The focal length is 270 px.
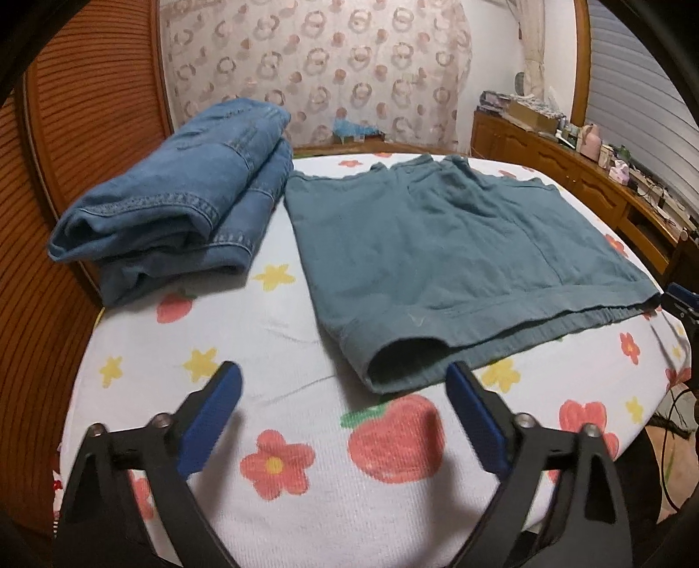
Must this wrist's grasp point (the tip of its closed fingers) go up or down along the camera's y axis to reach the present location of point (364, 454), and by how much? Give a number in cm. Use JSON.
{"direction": "down", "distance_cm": 3.9}

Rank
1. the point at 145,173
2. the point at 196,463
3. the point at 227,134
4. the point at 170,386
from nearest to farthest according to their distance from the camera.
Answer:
the point at 196,463
the point at 170,386
the point at 145,173
the point at 227,134

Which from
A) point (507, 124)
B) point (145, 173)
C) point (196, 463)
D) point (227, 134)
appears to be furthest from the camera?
point (507, 124)

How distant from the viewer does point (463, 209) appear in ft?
0.83

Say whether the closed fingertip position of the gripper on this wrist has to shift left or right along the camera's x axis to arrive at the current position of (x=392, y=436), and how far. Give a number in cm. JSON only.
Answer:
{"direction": "right", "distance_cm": 2.4}

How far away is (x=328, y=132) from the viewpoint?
1748 mm

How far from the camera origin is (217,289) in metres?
0.19

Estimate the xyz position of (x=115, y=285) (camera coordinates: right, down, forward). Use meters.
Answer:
(-0.181, -0.006, 0.159)

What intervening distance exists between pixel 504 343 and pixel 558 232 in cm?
20.6

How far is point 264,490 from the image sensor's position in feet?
0.31

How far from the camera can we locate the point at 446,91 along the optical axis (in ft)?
5.00

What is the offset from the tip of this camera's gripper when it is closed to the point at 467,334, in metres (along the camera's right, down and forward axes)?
(0.074, -0.010, 0.017)

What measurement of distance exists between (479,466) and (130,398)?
200mm

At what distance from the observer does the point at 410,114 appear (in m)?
1.67

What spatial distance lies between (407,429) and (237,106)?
397 mm

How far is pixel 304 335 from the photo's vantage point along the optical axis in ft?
0.52

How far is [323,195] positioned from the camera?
0.27 m

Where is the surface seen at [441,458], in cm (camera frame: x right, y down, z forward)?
(4.6, 7.8, 10.4)

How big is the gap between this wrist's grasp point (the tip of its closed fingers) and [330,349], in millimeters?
22

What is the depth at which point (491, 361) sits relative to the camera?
14.0cm

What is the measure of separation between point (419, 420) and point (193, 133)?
0.36 m

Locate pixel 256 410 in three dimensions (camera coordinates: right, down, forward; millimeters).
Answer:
(-44, 60, 124)

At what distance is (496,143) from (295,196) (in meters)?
2.03

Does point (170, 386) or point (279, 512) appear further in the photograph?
point (170, 386)

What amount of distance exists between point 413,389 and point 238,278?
145 mm

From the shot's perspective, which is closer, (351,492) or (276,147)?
(351,492)

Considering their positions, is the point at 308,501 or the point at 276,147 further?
the point at 276,147
